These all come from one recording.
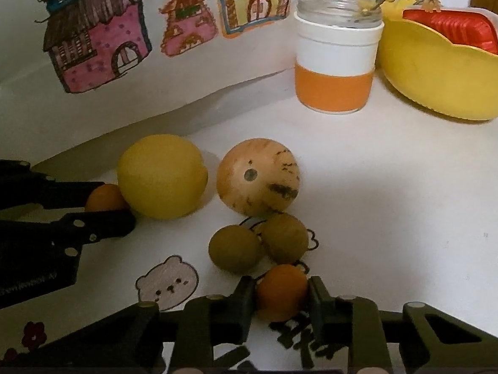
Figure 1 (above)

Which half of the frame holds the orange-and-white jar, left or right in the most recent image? right
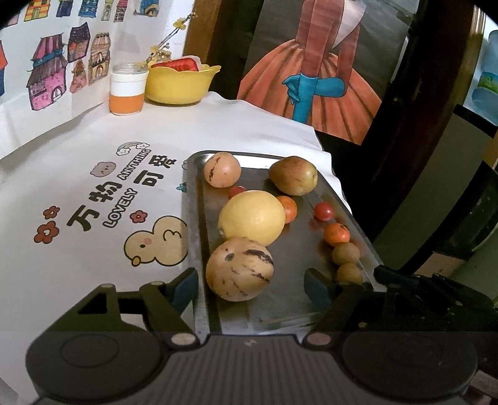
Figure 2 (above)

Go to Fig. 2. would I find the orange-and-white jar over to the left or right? left
